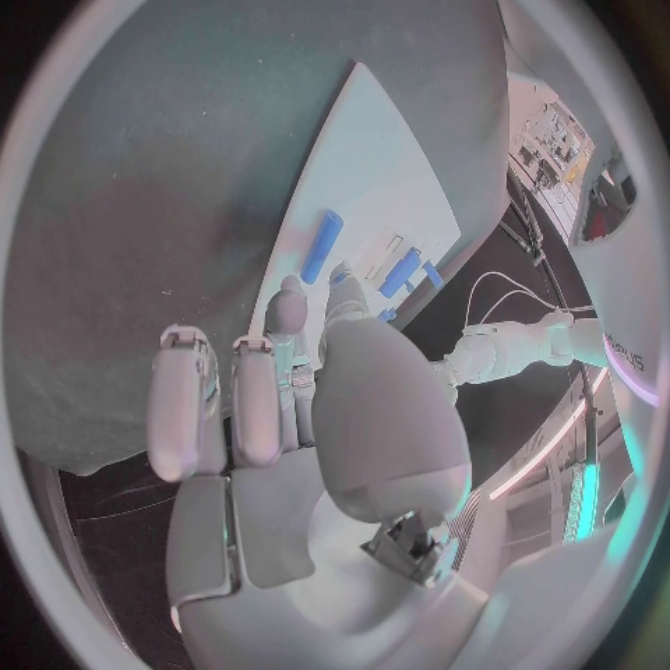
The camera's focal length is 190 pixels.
Between point column 219, row 360 and the flat white plastic task board at pixel column 377, row 169, how far is it? Reply in plain English.
I'd say 8.7 in.

How far is point column 183, row 239 from where the picture was taken? Reply in plain English.
Roughly 3.3 in.

From where this photo was taken, how far away is the flat white plastic task board at pixel column 377, row 169? Reply in plain English.
About 4.7 in.

